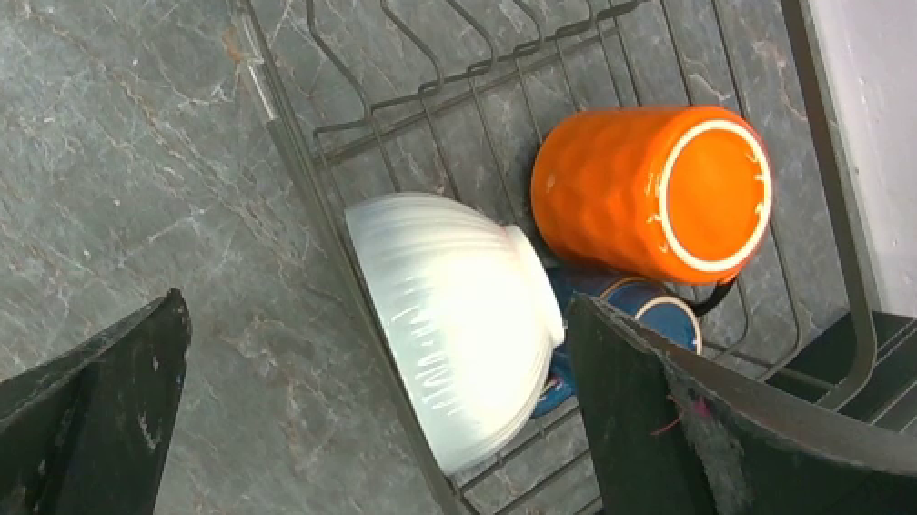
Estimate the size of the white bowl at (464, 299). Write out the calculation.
True span ≈ 9.8 cm
Edge pixels: (423, 195), (515, 434)
Span in the image = √((515 - 423)² + (434 - 195)²) = 256 px
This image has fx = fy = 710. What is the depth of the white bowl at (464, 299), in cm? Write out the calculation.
Distance = focal length · true span / span in the image = 710 · 9.8 / 256 = 27.2 cm
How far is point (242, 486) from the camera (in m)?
0.349
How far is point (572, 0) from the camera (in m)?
0.417
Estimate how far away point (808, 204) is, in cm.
51.8
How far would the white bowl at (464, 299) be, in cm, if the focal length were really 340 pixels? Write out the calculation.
Distance = focal length · true span / span in the image = 340 · 9.8 / 256 = 13.0 cm
